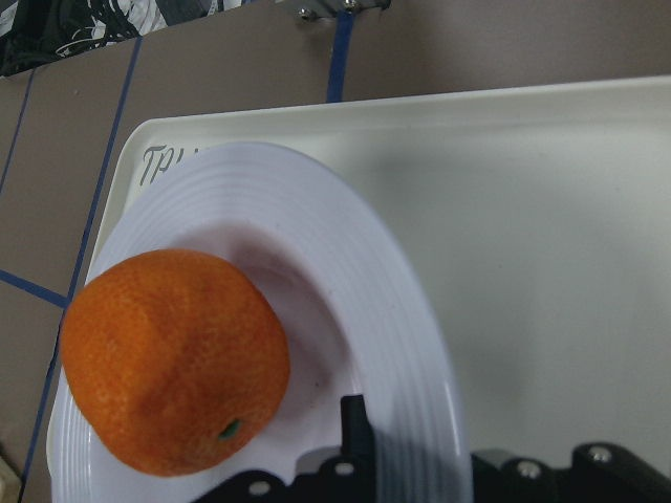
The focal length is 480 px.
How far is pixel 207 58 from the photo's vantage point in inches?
13.69

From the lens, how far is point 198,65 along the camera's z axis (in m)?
0.353

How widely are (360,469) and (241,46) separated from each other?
296 millimetres

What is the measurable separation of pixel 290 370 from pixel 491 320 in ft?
0.260

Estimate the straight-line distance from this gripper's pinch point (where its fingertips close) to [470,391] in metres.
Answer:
0.048

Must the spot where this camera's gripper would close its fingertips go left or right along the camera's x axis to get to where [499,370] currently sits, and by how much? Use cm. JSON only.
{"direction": "right", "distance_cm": 4.9}

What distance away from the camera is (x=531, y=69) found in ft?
0.658

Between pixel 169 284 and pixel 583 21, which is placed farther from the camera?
pixel 583 21

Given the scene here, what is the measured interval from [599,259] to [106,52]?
460mm

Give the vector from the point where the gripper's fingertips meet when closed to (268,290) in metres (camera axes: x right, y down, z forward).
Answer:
(-0.037, -0.045, 0.015)

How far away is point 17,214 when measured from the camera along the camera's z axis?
50.4 cm

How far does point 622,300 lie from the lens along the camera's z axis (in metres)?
0.163

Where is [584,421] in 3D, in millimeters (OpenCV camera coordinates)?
(82, 59, 163)

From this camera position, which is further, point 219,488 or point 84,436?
point 84,436

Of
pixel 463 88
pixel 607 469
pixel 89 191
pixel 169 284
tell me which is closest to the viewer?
pixel 607 469

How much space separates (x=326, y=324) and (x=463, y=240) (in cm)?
7.7

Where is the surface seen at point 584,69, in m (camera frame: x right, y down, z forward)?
(0.094, -0.069, 0.187)

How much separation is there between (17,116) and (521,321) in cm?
62.1

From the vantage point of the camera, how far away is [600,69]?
18.4cm

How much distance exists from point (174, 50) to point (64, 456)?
0.293 metres

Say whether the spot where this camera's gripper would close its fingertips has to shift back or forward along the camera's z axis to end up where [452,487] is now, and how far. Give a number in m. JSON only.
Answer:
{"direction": "back", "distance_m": 0.053}

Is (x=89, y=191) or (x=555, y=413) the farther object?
(x=89, y=191)

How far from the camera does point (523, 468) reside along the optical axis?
108 mm

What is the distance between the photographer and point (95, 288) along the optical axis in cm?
15.8

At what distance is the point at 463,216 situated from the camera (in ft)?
0.669

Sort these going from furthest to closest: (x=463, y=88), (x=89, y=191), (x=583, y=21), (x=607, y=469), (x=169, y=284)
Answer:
1. (x=89, y=191)
2. (x=463, y=88)
3. (x=583, y=21)
4. (x=169, y=284)
5. (x=607, y=469)

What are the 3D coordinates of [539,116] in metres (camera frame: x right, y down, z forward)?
(0.078, -0.052, 0.192)
